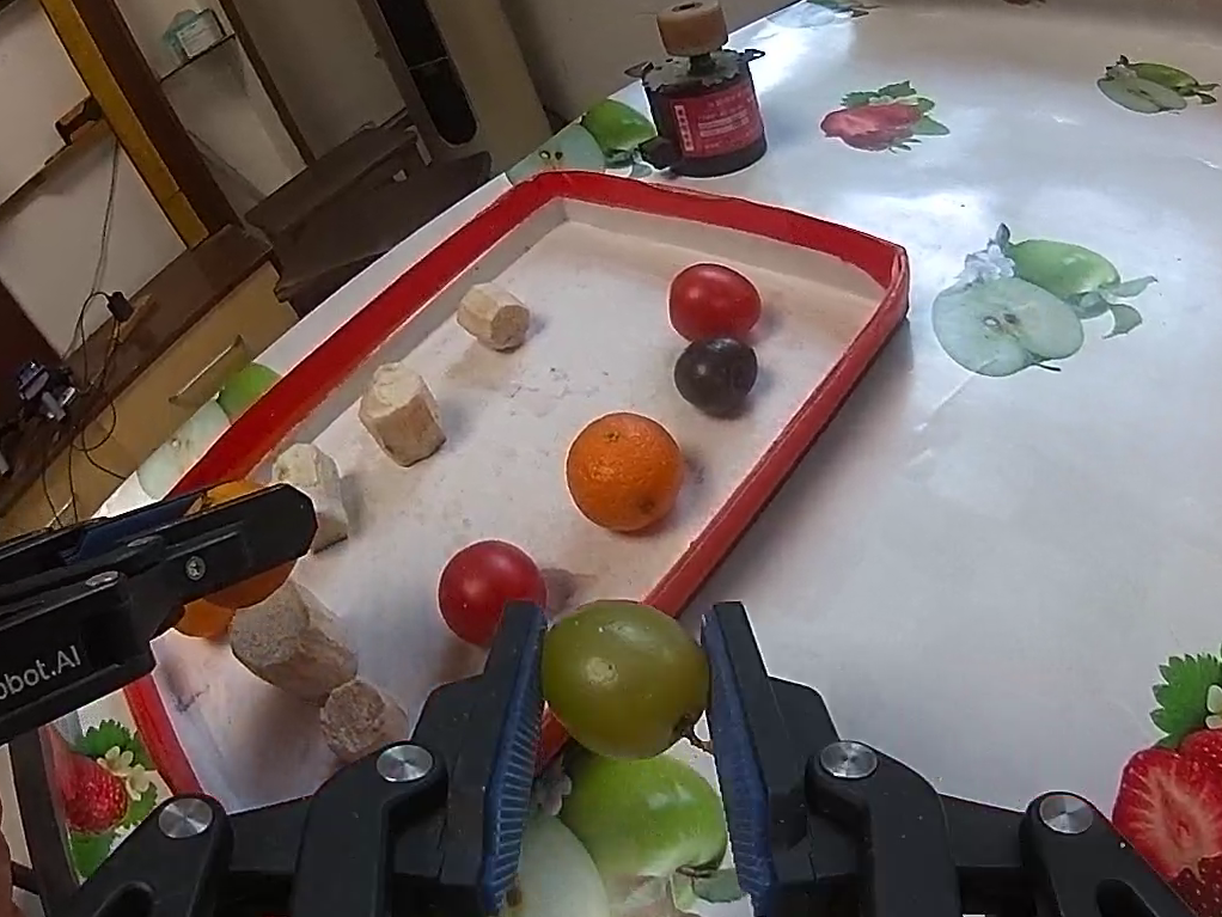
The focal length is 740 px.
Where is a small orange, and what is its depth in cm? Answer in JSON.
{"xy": [622, 465], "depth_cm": 21.8}
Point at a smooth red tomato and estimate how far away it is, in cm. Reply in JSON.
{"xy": [489, 573], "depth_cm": 20.6}
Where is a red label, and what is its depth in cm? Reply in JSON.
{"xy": [721, 120], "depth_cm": 35.4}
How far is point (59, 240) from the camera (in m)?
1.519
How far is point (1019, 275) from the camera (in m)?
0.263
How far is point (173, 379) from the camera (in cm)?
152.7
